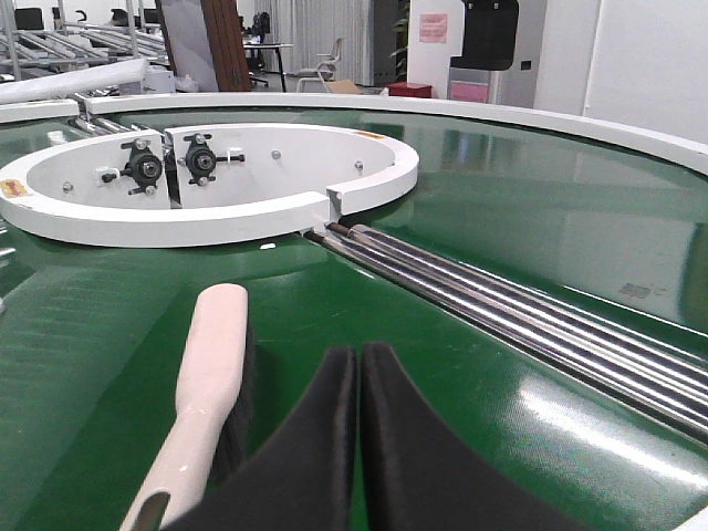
1. I'm trying to tell which is farther from the camera, the surface at (513, 308) or the surface at (326, 383).
A: the surface at (513, 308) B: the surface at (326, 383)
A
2. What's the z-distance of the surface at (633, 163) from the camera?
A: 97.7 inches B: 40.1 inches C: 25.7 inches D: 62.6 inches
B
3. At what distance from the camera does the surface at (325, 292) appear?
A: 14.1 inches B: 9.5 inches C: 6.4 inches D: 21.0 inches
D
4. How far apart are the surface at (633, 163) and the surface at (513, 308) in real space, point to point?
A: 56.2 inches B: 120.0 inches C: 26.3 inches
C
5. Depth to the surface at (555, 316), please.
A: 54.2 inches B: 90.9 inches C: 32.3 inches D: 19.3 inches
D
6. Next, the distance between the surface at (612, 157) and the surface at (326, 383).
A: 24.6 inches B: 13.8 inches C: 7.8 inches D: 43.8 inches
D
